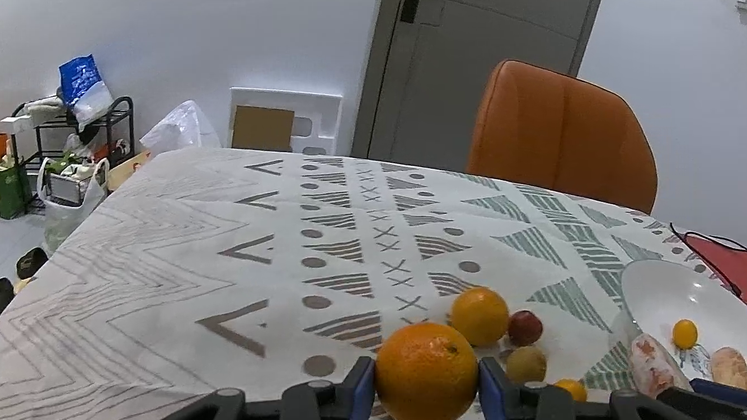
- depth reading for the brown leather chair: 77 centimeters.
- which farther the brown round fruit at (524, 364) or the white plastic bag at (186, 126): The white plastic bag.
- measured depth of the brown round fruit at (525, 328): 28 centimeters.
